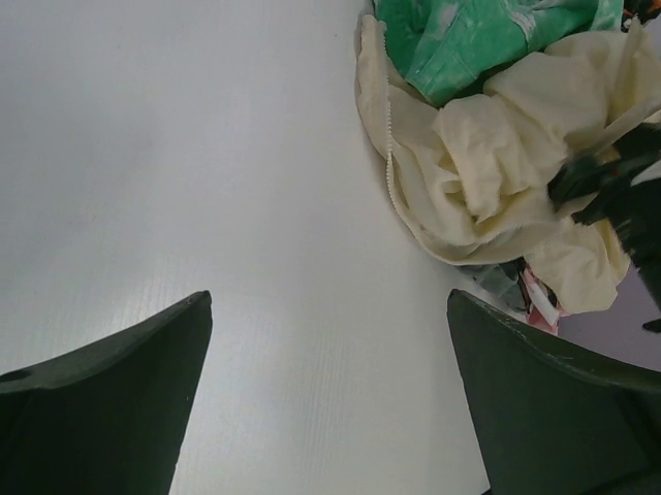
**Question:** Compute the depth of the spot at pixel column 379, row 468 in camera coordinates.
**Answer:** It's roughly 327 millimetres from the lens.

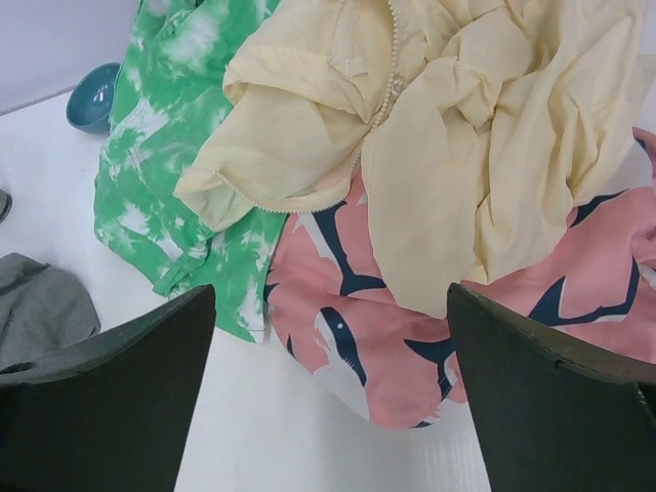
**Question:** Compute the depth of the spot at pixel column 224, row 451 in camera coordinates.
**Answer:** It's roughly 373 millimetres from the lens.

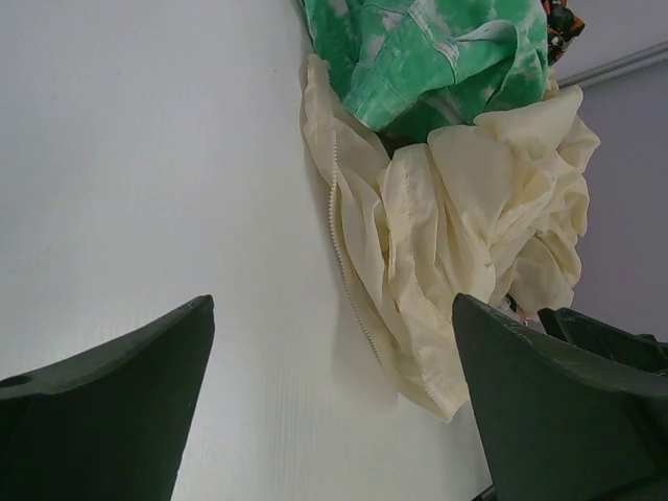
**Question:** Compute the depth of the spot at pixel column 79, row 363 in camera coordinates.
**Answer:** It's roughly 85 millimetres from the lens.

